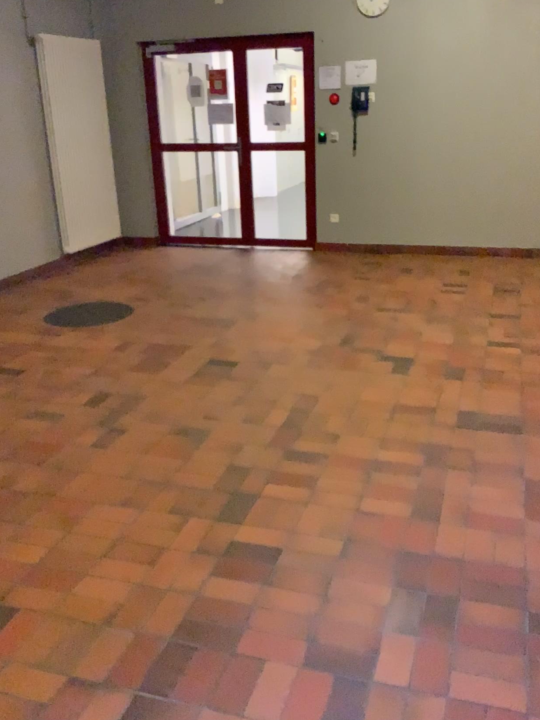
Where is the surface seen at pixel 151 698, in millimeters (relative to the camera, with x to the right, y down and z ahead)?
(-315, 903, 1934)

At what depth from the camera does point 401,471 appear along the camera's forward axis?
9.93 ft

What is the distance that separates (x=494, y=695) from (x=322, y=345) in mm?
2833

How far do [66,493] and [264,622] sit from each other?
3.73 ft

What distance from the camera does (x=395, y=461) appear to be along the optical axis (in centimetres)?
311

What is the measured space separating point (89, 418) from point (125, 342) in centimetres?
116

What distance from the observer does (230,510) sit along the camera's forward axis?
2783 mm

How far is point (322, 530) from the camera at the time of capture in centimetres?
264

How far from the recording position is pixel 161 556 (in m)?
2.51

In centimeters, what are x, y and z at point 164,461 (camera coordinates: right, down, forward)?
(-47, 45, 317)

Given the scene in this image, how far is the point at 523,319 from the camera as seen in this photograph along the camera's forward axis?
4861mm

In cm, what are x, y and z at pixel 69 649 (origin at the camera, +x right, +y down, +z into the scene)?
(-58, 84, 211)

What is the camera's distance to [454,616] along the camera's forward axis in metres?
2.17

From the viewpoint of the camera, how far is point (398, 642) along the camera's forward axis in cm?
209

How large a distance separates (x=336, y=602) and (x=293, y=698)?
39 centimetres

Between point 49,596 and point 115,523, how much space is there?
1.40 ft

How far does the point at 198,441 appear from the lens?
11.0 feet

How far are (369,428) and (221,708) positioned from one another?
5.74 feet
